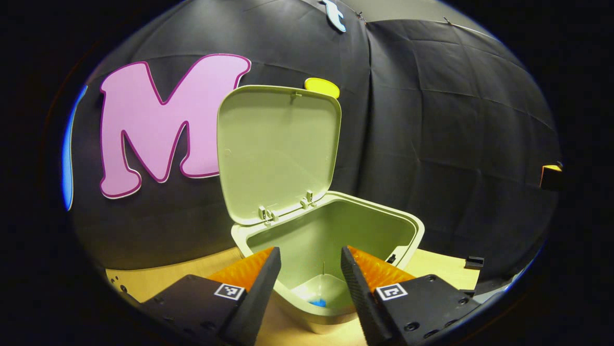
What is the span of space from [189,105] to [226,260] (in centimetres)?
47.1

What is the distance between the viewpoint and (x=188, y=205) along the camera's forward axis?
0.296 meters

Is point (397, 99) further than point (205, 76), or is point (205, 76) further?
point (397, 99)

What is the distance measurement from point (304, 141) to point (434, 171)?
2.385ft

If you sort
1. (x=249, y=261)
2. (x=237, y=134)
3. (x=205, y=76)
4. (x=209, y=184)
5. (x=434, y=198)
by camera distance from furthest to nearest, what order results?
(x=434, y=198)
(x=209, y=184)
(x=205, y=76)
(x=237, y=134)
(x=249, y=261)

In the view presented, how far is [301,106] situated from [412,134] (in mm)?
701

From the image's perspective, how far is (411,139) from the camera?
0.679 m

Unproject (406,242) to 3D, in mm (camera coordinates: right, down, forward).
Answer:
(140, 111, 188)

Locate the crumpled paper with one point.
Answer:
(317, 302)

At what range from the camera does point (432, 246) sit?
0.578 metres

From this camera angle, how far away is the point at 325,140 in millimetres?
267

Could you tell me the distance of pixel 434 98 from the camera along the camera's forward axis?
57.1 centimetres

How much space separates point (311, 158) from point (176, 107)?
28.1 cm

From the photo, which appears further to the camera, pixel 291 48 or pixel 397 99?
pixel 397 99

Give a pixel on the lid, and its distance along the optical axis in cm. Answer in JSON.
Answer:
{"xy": [277, 149], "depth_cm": 21.2}

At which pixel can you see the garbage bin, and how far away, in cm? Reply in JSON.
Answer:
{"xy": [415, 228], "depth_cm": 17.8}

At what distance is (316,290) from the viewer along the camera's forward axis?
329 millimetres

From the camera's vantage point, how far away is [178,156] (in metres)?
0.258

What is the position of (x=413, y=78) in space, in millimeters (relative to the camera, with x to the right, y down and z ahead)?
(558, -565, 607)

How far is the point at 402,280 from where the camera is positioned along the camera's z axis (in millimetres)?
65
